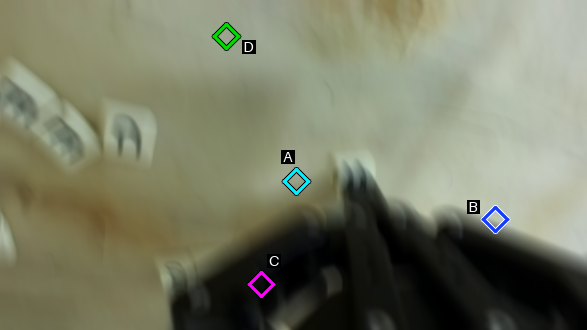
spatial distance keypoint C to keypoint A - 78 millimetres
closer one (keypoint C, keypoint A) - Keypoint C
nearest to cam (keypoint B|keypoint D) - Keypoint D
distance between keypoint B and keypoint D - 186 millimetres
